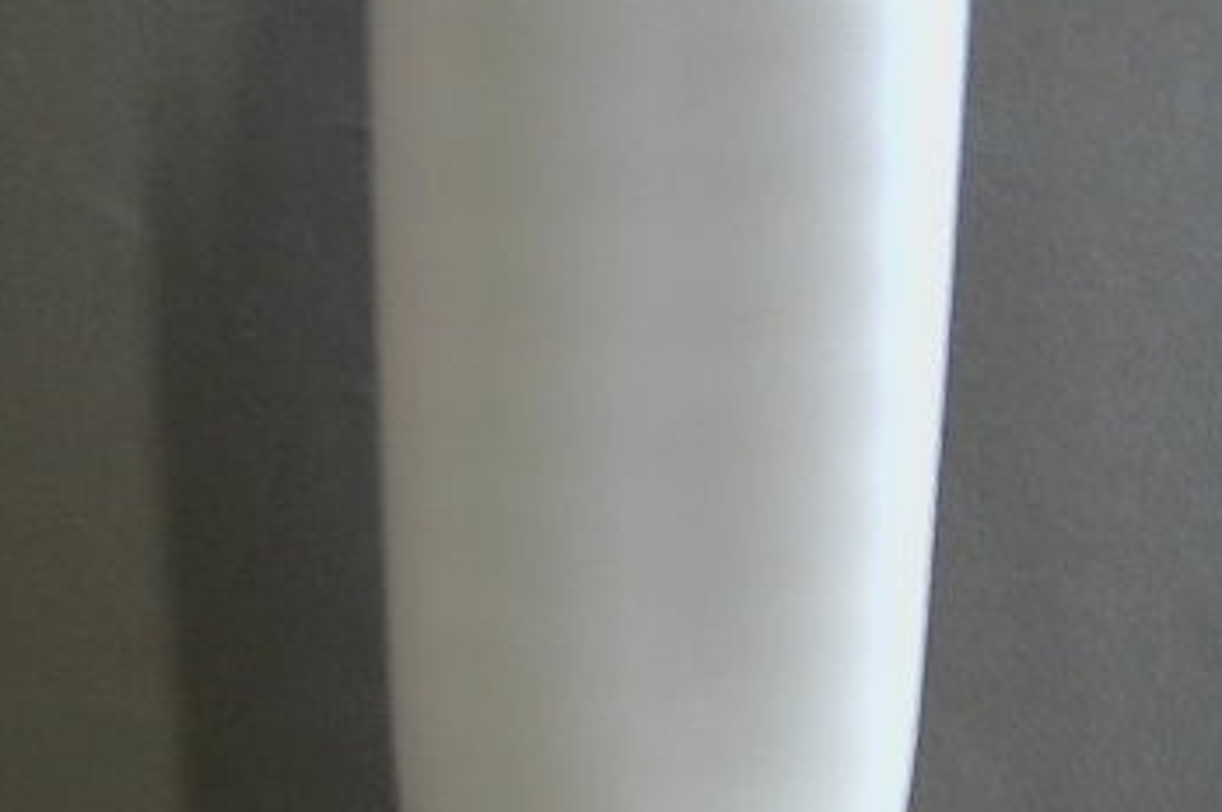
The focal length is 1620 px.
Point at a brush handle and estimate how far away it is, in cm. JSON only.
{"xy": [670, 22], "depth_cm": 10.9}
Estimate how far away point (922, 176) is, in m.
0.120
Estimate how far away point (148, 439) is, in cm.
18.0
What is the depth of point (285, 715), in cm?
18.3
